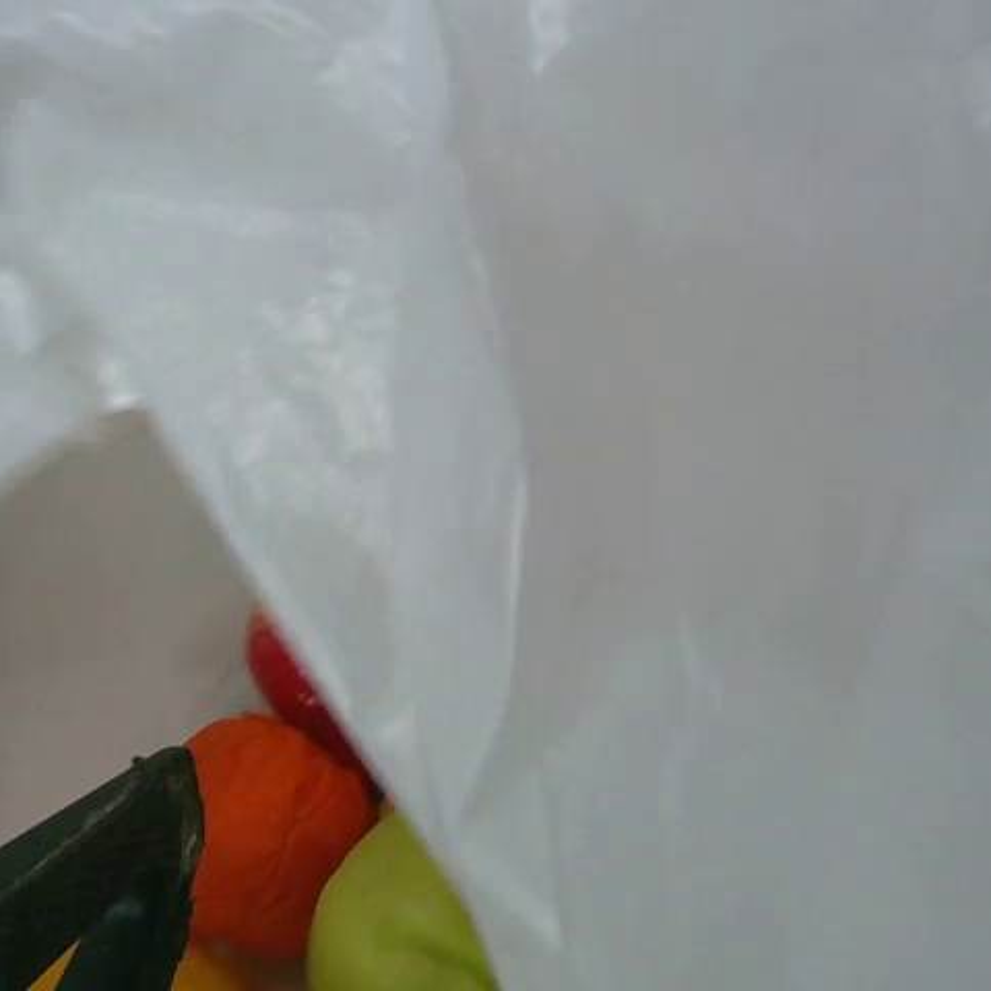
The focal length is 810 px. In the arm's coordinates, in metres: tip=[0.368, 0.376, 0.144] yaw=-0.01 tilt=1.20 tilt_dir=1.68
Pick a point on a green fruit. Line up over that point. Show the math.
Green fruit: pixel (385, 917)
Going straight down, the gripper lands at: (705, 986)
Error right in the image ≈ -0.056 m
Error up in the image ≈ 0.007 m
Image right, in the arm's axes = (cos(yaw), sin(yaw)) = (cos(-0.01), sin(-0.01)) = (1.000, -0.010)
Image up, in the arm's axes = (-sin(yaw), cos(yaw)) = (0.010, 1.000)
Move = error right · image right + error up · image up = -0.056 · (1.000, -0.010) + 0.007 · (0.010, 1.000) = (-0.056, 0.008) m
Goal = tip + move = (0.368, 0.376) + (-0.056, 0.008) = (0.312, 0.384) m
Length of the move = √((-0.056)² + 0.008²) = 0.057 m
Lined up to begin with (within 0.02 m)? 0.057 ≥ 0.02, so no
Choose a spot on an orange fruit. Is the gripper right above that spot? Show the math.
Orange fruit: pixel (269, 828)
Going straight down, the gripper lands at: (705, 986)
Error right in the image ≈ -0.096 m
Error up in the image ≈ 0.033 m
Image right, in the arm's axes = (cos(yaw), sin(yaw)) = (cos(-0.01), sin(-0.01)) = (1.000, -0.010)
Image up, in the arm's axes = (-sin(yaw), cos(yaw)) = (0.010, 1.000)
Move = error right · image right + error up · image up = -0.096 · (1.000, -0.010) + 0.033 · (0.010, 1.000) = (-0.096, 0.034) m
Goal = tip + move = (0.368, 0.376) + (-0.096, 0.034) = (0.272, 0.410) m
Length of the move = √((-0.096)² + 0.034²) = 0.102 m
Lined up (within 0.02 m)? 0.102 ≥ 0.02, so no
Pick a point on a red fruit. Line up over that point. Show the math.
Red fruit: pixel (290, 684)
Going straight down, the gripper lands at: (705, 986)
Error right in the image ≈ -0.108 m
Error up in the image ≈ 0.079 m
Image right, in the arm's axes = (cos(yaw), sin(yaw)) = (cos(-0.01), sin(-0.01)) = (1.000, -0.010)
Image up, in the arm's axes = (-sin(yaw), cos(yaw)) = (0.010, 1.000)
Move = error right · image right + error up · image up = -0.108 · (1.000, -0.010) + 0.079 · (0.010, 1.000) = (-0.107, 0.080) m
Goal = tip + move = (0.368, 0.376) + (-0.107, 0.080) = (0.261, 0.456) m
Length of the move = √((-0.107)² + 0.080²) = 0.134 m
Lined up to begin with (within 0.02 m)? 0.134 ≥ 0.02, so no
